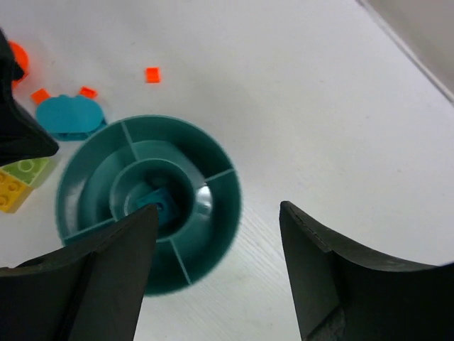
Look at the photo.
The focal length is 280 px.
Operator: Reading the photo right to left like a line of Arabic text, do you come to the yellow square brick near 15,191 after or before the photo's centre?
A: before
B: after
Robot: B
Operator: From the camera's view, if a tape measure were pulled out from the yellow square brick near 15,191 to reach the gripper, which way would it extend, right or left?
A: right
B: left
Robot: A
